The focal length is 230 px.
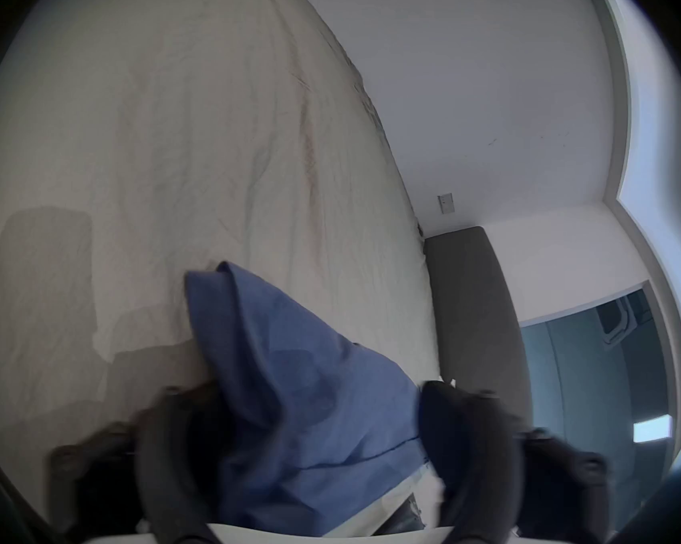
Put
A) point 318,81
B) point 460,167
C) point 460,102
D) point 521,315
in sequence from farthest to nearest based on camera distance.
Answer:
point 460,167
point 521,315
point 460,102
point 318,81

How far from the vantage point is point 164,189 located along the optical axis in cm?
8.1

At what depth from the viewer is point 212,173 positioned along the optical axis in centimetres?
10.9

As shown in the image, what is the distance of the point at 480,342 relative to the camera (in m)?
1.048

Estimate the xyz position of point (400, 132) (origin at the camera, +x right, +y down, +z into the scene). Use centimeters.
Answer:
(34.8, -80.0, 112.3)

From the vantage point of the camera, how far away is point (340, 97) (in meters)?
0.443

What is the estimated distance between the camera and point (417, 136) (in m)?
1.129

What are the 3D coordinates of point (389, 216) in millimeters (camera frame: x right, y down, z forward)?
(133, -152, 599)

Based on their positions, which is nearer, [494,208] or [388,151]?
[388,151]

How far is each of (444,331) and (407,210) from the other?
0.702m

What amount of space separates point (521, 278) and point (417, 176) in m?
0.952

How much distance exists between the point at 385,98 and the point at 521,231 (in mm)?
1324

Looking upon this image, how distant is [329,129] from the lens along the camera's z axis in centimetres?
30.9

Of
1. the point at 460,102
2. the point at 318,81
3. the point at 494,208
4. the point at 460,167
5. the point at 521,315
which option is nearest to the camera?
the point at 318,81

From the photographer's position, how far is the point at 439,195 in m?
1.417

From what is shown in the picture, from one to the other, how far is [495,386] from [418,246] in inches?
33.60

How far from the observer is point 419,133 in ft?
3.644

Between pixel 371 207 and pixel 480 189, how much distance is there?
1341 millimetres

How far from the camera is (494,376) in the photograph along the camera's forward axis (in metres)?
0.904

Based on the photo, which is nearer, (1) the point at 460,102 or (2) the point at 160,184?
(2) the point at 160,184

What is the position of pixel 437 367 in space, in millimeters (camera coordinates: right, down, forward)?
(481, 468, 1000)

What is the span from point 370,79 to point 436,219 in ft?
3.473
